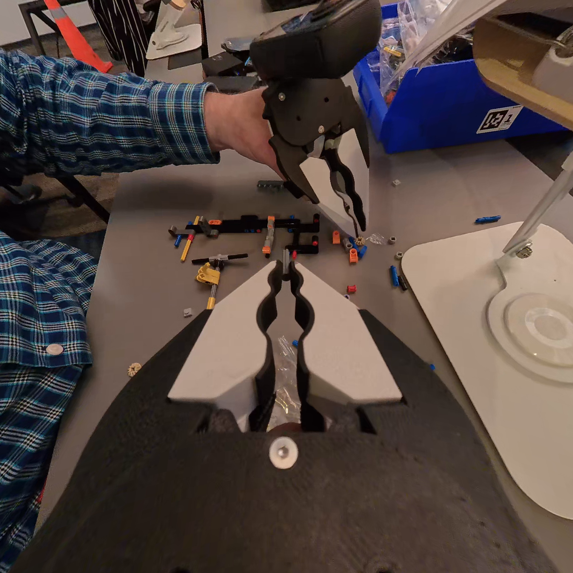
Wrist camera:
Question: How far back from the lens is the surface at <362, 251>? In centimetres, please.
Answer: 26.5 centimetres.

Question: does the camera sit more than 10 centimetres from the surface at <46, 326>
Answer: Yes.

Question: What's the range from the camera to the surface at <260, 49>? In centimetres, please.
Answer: 18.1 centimetres.

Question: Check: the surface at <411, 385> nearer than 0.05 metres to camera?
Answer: No.

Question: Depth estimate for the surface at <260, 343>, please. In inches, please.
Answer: 3.1 inches.

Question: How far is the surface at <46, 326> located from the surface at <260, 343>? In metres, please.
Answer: 0.253 metres.

